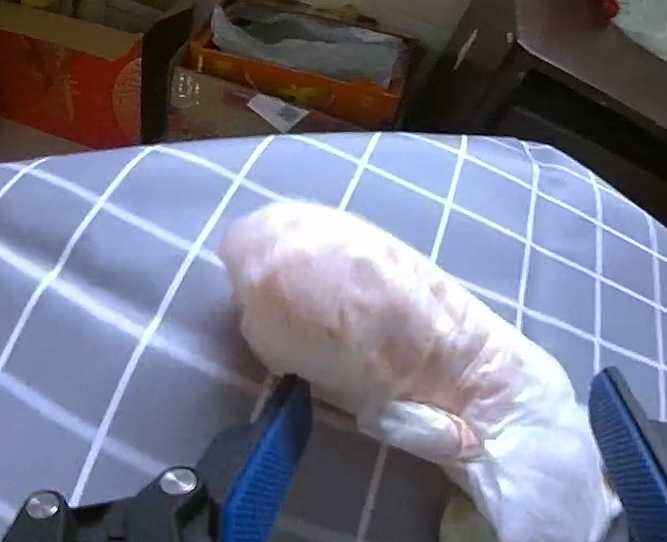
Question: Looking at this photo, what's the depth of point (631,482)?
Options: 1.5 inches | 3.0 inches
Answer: 3.0 inches

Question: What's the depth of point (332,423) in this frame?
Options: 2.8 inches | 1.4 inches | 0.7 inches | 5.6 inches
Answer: 5.6 inches

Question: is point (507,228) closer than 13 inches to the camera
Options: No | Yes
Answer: Yes

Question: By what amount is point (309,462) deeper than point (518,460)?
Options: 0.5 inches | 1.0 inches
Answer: 1.0 inches

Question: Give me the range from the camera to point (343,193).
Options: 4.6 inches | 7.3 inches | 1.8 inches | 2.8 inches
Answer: 7.3 inches

